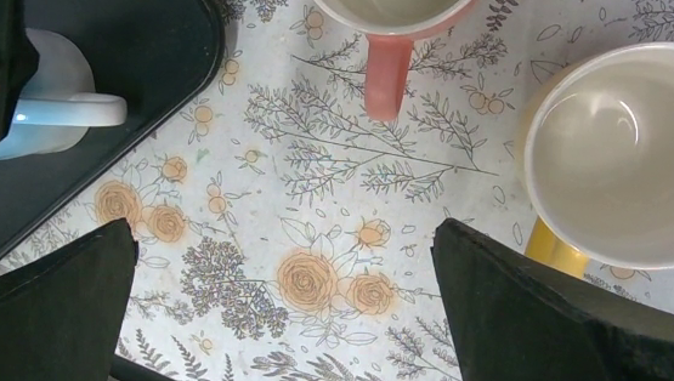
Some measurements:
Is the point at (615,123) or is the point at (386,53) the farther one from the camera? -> The point at (615,123) sits farther back.
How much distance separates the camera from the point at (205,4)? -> Close to 31.2 centimetres.
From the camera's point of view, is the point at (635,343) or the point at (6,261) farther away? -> The point at (6,261) is deeper.
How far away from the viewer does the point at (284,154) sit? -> The point at (284,154) sits about 33.1 centimetres away.
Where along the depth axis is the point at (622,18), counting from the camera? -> It's about 27.7 centimetres away.
